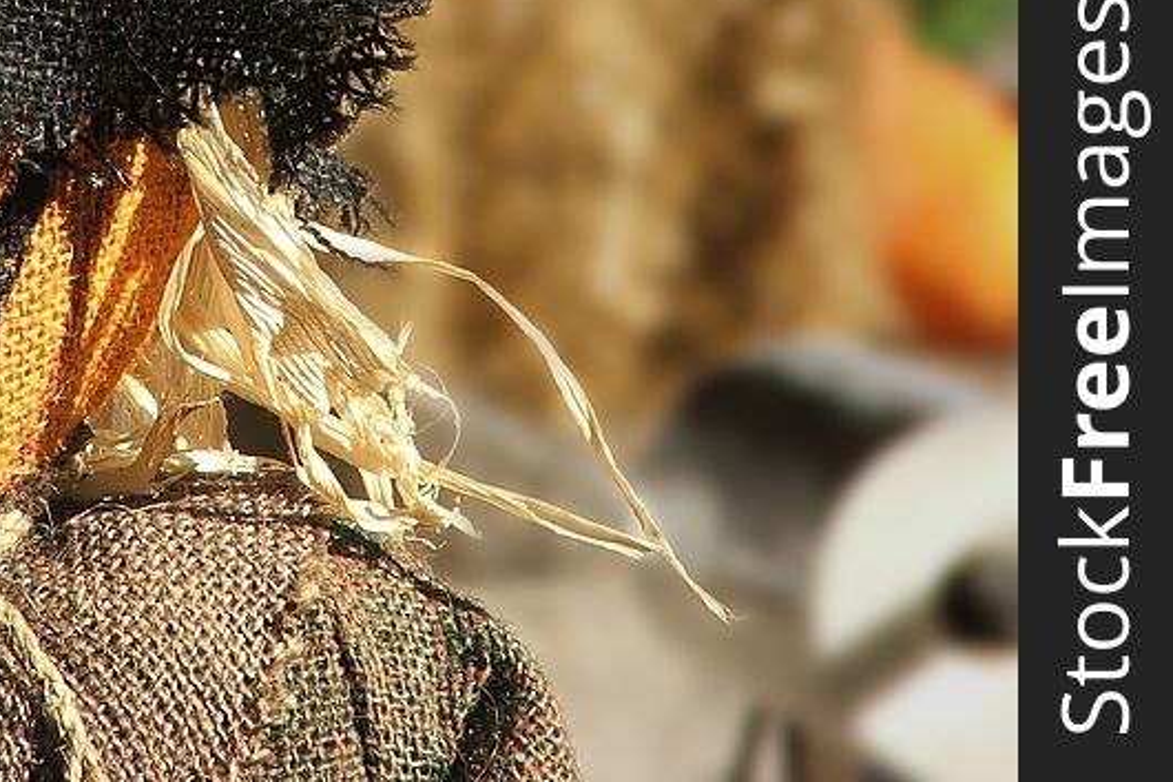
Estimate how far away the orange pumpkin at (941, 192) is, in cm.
496.4
